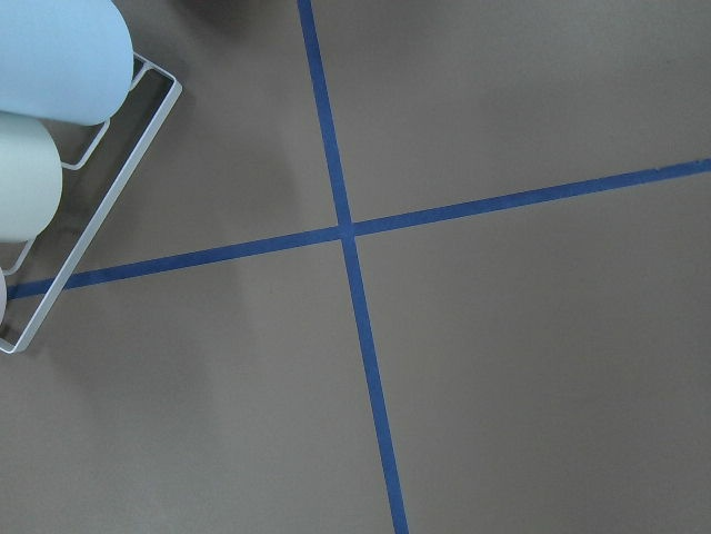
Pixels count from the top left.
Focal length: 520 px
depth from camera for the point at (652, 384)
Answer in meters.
0.379 meters
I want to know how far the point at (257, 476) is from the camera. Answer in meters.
0.373 meters
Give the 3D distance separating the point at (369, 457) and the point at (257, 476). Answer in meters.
0.082 meters
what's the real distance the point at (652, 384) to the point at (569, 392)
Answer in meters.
0.062 meters
